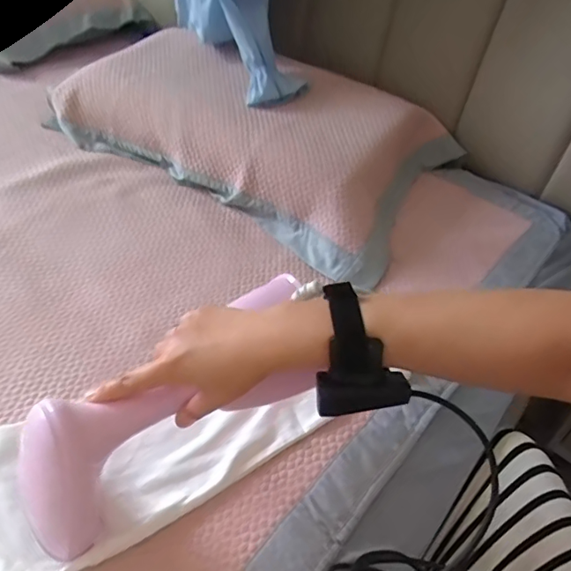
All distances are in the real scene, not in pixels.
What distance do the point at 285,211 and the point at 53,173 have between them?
1.223 feet

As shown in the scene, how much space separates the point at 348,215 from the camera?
0.71 metres

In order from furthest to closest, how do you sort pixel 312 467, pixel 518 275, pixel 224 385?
pixel 518 275
pixel 312 467
pixel 224 385

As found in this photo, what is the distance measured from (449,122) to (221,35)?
1.361 feet

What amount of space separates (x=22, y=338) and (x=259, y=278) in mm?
294

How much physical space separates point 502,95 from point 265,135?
1.305ft

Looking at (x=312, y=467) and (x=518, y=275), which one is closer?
(x=312, y=467)

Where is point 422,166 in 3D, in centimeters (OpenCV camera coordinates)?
(22.2, -19.3, 83.3)

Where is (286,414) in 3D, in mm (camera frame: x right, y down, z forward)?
(1, 137, 547)

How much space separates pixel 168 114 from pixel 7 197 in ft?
0.89

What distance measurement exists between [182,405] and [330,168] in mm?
433

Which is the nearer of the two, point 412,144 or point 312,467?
point 312,467

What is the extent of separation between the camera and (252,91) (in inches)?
32.16

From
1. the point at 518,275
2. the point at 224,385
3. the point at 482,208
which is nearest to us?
the point at 224,385

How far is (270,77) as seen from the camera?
81.9cm

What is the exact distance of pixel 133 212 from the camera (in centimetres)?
75.5

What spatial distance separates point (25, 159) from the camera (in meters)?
0.83

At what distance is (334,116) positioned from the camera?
793 mm

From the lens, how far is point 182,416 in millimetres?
417

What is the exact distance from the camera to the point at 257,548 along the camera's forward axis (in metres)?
0.45

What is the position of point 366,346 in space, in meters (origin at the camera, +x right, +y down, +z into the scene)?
(0.054, 0.041, 0.344)

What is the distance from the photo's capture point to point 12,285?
25.26 inches

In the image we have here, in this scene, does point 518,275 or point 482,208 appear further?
point 482,208
